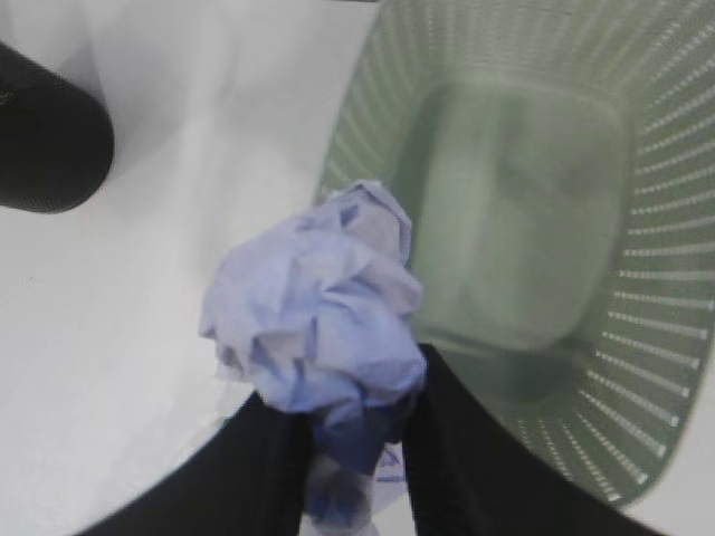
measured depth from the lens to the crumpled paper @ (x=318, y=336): 9.1 cm
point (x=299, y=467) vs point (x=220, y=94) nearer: point (x=299, y=467)
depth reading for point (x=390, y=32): 23.3 cm
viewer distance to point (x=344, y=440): 9.5 cm
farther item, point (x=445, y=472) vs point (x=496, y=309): point (x=496, y=309)
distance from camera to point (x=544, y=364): 28.8 cm
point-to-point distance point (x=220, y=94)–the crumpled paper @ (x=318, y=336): 26.7 cm
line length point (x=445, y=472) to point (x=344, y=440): 2.4 cm
